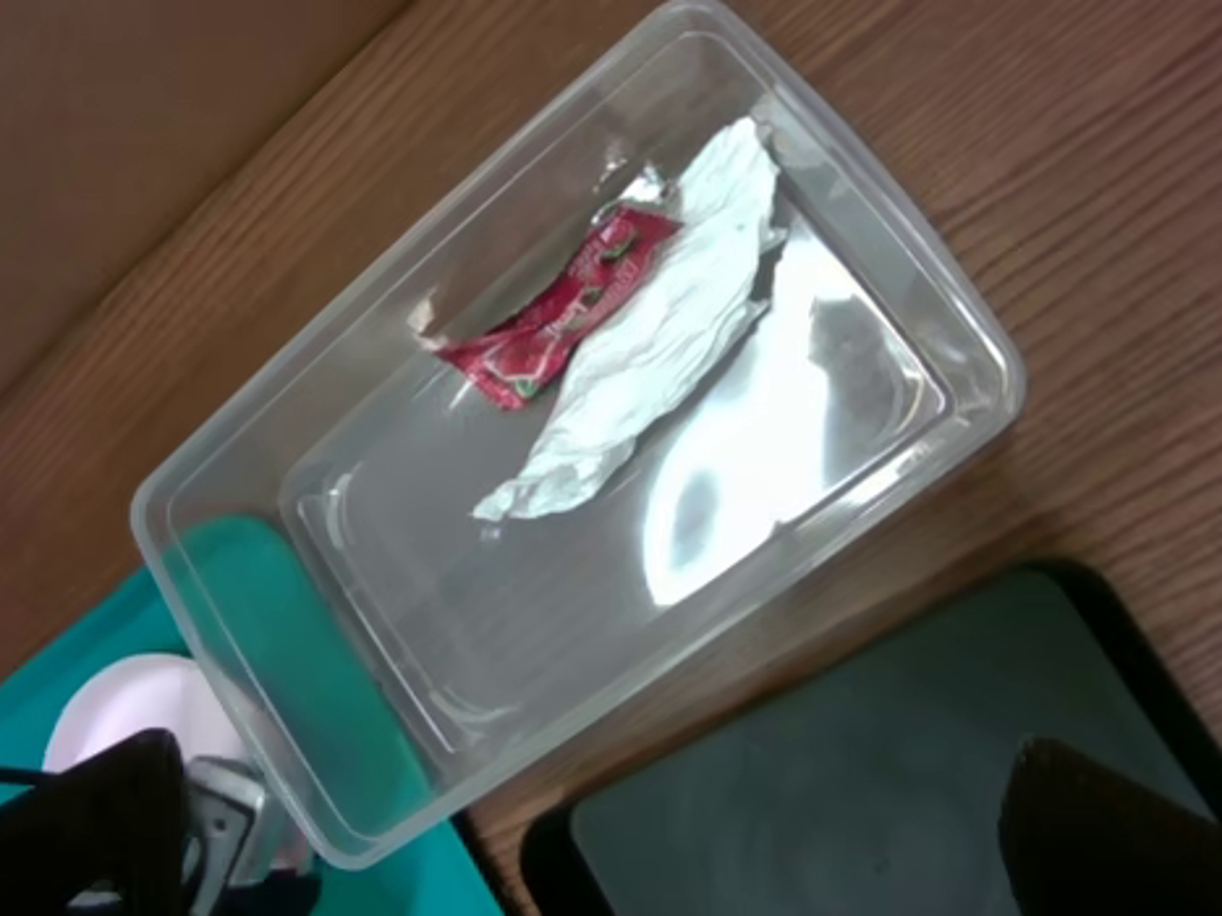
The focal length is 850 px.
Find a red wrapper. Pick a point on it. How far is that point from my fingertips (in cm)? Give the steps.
Where the fingertips would meet: at (589, 780), depth ≈ 9.5 cm
Red wrapper: at (514, 357), depth ≈ 38.9 cm
Ahead = object depth − fingertip depth = 38.9 − 9.5 = 29.4 cm
Right of the fingertips ≈ -3.5 cm
Down from the fingertips ≈ -8.6 cm
Total distance = √(ahead² + right² + down²) = √(29.4² + (-3.5)² + (-8.6)²) = 30.8 cm
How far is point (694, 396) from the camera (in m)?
0.393
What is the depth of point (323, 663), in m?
0.412
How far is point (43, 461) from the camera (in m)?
0.518
